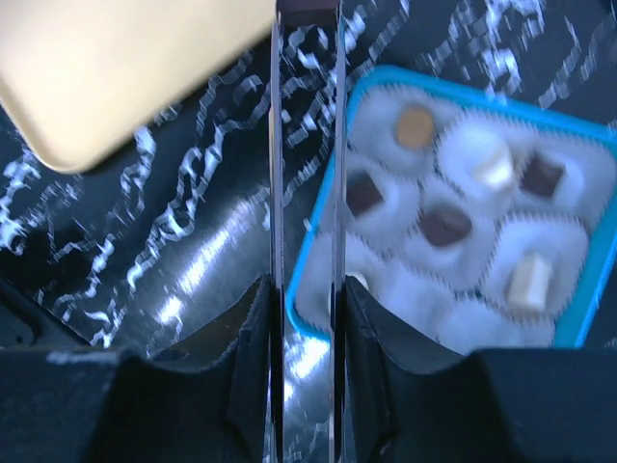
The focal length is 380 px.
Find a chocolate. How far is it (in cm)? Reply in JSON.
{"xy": [444, 226], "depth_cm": 27.0}
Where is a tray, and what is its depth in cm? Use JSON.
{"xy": [575, 322], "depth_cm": 24.9}
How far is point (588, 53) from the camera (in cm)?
28.0
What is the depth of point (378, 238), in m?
0.274
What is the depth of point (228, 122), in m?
0.310
